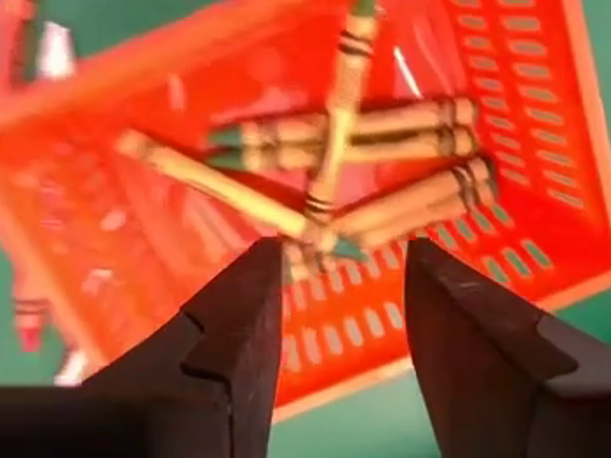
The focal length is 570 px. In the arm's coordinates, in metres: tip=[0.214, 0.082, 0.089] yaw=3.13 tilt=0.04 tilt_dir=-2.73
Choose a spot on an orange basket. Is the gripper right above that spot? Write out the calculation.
Orange basket: pixel (105, 229)
Where the gripper would land: (326, 152)
Gap right in the picture ≈ -0.070 m
Gap up in the picture ≈ -0.022 m
Picture right, in the arm's axes = (cos(yaw), sin(yaw)) = (cos(3.13), sin(3.13)) = (-1.000, 0.012)
Picture up, in the arm's axes = (-sin(yaw), cos(yaw)) = (-0.012, -1.000)
Move = gap right · picture right + gap up · picture up = -0.070 · (-1.000, 0.012) + (-0.022) · (-0.012, -1.000) = (0.070, 0.021) m
Goal = tip + move = (0.214, 0.082) + (0.070, 0.021) = (0.284, 0.103) m
Distance to move = √(0.070² + 0.021²) = 0.073 m
Lined up (within 0.02 m)? 0.073 ≥ 0.02, so no
